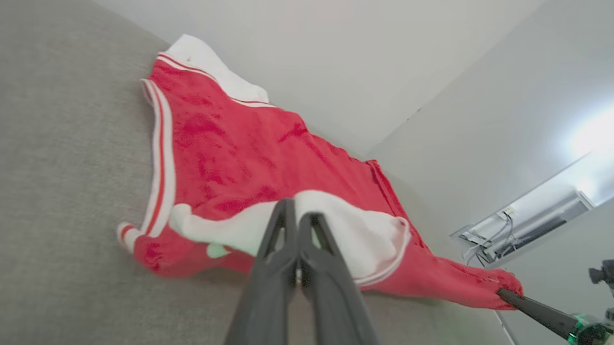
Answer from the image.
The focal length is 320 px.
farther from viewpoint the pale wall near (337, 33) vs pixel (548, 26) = Pixel (548, 26)
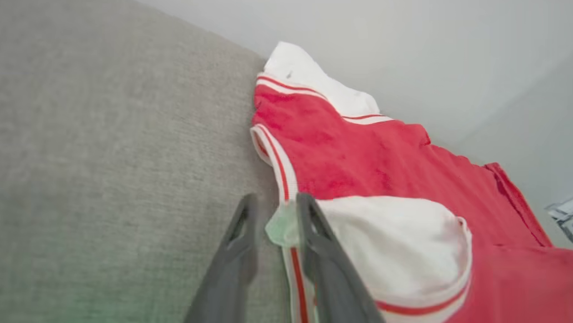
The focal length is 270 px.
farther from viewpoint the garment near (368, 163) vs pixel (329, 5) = Pixel (329, 5)
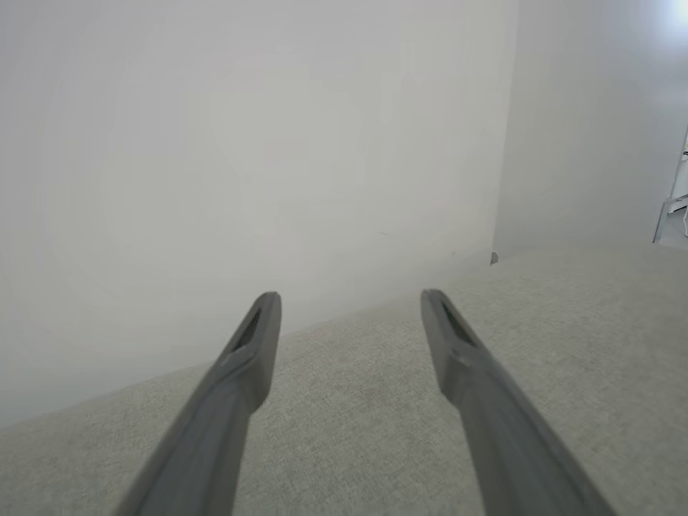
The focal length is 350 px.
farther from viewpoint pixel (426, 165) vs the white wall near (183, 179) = Pixel (426, 165)
